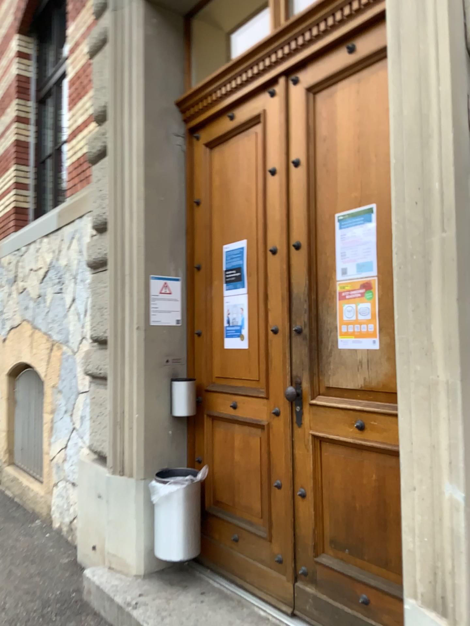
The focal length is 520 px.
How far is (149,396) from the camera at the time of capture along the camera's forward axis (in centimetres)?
302

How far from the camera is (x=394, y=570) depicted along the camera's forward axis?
195 cm

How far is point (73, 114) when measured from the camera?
4629 millimetres

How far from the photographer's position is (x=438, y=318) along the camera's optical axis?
144 cm

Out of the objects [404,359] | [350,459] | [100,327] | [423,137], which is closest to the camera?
[423,137]

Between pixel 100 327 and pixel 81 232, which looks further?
pixel 81 232

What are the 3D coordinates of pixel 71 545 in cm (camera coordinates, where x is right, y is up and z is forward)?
(-123, -181, 392)

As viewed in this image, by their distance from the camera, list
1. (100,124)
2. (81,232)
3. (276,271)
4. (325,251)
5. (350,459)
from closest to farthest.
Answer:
(350,459), (325,251), (276,271), (100,124), (81,232)

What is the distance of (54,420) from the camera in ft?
14.5

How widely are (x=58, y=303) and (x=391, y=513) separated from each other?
10.8 ft

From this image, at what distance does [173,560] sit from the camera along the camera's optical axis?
2768 millimetres

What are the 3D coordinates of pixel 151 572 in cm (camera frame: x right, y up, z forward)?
(-47, -151, 293)

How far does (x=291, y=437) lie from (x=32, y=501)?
3.29 m

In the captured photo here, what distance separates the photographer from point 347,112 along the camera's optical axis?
7.50ft

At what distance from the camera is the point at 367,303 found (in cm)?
217

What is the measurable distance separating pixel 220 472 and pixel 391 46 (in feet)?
7.42

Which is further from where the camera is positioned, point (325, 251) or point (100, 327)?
point (100, 327)

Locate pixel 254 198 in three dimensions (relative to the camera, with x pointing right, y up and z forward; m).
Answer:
(0.11, 0.57, 2.75)

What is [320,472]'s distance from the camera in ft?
7.72

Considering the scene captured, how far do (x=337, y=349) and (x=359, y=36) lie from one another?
136 cm

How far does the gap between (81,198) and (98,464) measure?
2.05m

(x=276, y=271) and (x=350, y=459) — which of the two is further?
(x=276, y=271)

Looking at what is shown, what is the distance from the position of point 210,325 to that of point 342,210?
3.66ft
